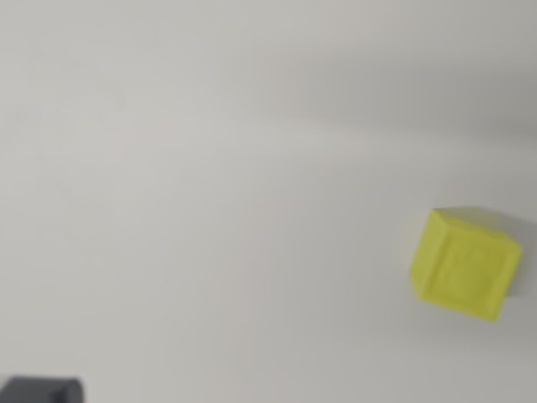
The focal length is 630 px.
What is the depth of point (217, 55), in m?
0.429
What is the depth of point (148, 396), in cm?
48.6
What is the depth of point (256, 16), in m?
0.424
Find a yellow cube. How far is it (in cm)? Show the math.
Location: (464, 267)
Edge pixels: (416, 250), (510, 281)
Size in the image = √((510 − 416)² + (281 − 250)²) = 99 px
Real size ≈ 6.9 cm
Depth = focal length × real size ÷ size in the image = 630 × 6.9 ÷ 99 = 43.9 cm
